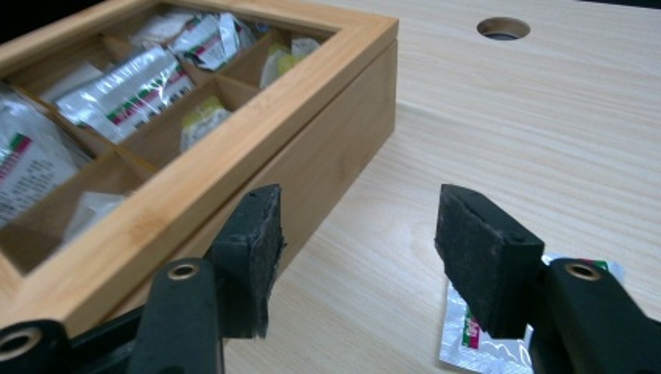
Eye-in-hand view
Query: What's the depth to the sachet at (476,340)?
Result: Depth: 161 millimetres.
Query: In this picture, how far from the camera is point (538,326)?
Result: 68 millimetres.
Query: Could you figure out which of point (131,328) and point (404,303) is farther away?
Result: point (404,303)
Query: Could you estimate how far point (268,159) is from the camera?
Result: That's 149 millimetres.
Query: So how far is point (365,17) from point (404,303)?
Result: Estimated: 166 millimetres.
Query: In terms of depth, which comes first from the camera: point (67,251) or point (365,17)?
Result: That's point (67,251).
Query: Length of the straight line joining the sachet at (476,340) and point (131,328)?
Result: Roughly 152 millimetres.
